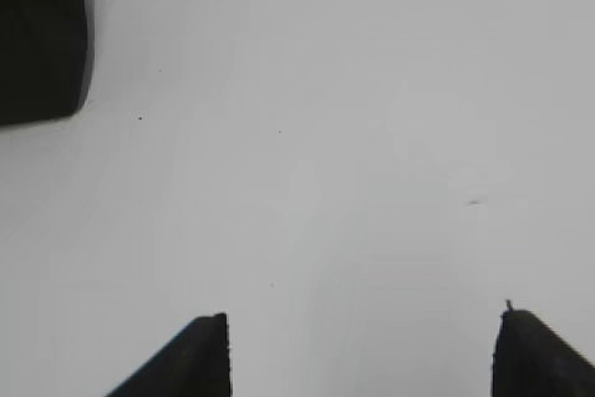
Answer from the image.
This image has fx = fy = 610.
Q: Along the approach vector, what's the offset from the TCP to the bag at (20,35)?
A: About 29.9 centimeters.
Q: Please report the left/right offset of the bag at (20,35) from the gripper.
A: Left 20.5 centimeters.
